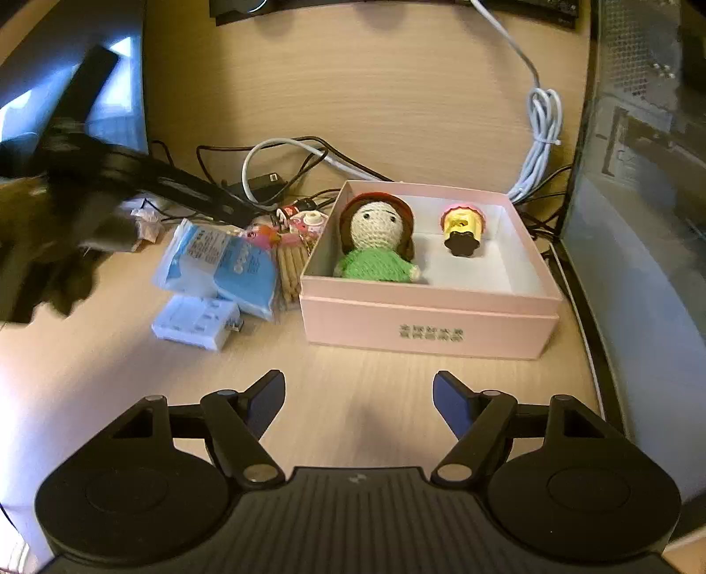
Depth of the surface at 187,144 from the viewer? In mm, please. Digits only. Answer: 473
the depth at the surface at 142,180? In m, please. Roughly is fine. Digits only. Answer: 0.15
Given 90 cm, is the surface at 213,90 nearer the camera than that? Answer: yep
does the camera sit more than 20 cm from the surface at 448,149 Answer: yep
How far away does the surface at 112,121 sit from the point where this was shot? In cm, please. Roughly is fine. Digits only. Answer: 32
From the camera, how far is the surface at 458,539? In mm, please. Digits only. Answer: 41
